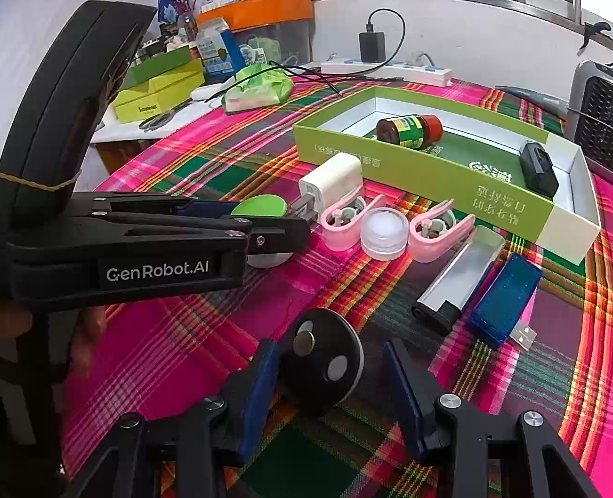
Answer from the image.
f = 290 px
[request] How far is the spot at x=306, y=248 away from the spot at x=541, y=285, in cm? No need to be exact. Say it as you would aloud.
[reply] Fourteen centimetres.
[request] Work out how far the spot at x=541, y=285 is from the camera's viewpoint. Use cm. No need to be exact. Say it as you would aloud.
[reply] Thirteen centimetres.
[request] Note to self: check how much farther the spot at x=312, y=290 is from the camera than the spot at x=236, y=413. Use cm. No need to be exact. Say it as you would aloud.
[reply] Eight centimetres.
